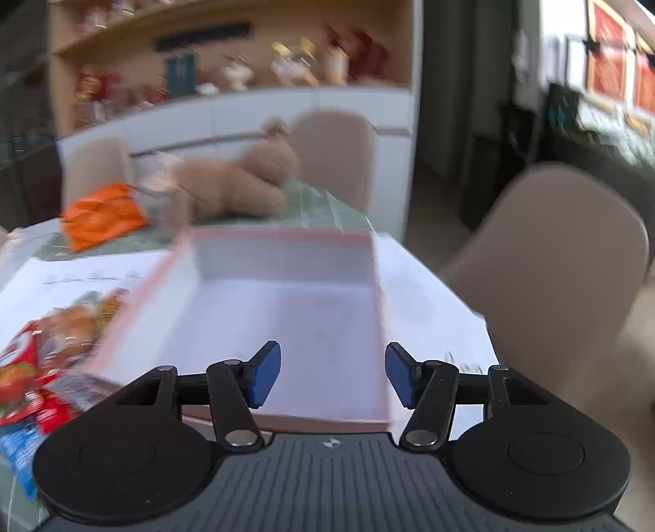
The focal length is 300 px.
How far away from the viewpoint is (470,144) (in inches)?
97.48

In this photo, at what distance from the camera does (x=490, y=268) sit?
0.619 meters

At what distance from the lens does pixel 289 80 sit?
1.111 m

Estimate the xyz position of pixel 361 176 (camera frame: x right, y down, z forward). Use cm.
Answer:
(7.6, -25.7, 74.5)

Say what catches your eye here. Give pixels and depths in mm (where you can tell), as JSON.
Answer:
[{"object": "plush bear", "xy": [233, 184], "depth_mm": 422}, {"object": "red bag", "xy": [25, 368]}, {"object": "beige chair", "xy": [565, 262], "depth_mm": 453}, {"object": "orange packet", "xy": [102, 213], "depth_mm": 395}]

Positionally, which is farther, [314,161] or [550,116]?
[550,116]

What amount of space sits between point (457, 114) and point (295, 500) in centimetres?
311.4

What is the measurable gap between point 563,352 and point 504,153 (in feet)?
5.518

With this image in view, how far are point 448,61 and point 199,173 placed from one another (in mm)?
2847

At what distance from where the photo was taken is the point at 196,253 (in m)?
0.306

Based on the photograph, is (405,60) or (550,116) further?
(550,116)

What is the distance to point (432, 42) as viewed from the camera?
2205mm

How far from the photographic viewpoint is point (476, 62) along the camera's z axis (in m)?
2.068

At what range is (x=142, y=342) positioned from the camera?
8.51 inches

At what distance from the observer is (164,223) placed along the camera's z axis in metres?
0.405

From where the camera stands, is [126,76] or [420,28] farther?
[126,76]

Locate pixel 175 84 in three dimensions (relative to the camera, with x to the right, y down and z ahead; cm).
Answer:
(-69.1, -85.5, 102.6)

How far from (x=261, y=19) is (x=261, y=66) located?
10.41 inches
